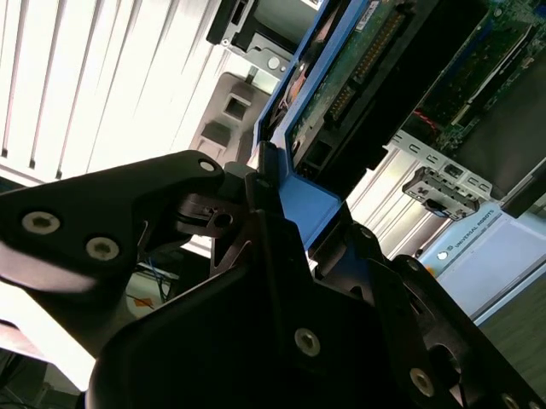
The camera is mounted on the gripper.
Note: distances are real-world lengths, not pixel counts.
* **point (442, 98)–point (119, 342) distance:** 45.7 centimetres.
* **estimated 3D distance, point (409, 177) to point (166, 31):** 40.4 centimetres.
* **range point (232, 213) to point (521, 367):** 279.8 centimetres.
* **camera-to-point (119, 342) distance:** 5.8 centimetres.
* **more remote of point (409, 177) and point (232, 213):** Point (409, 177).
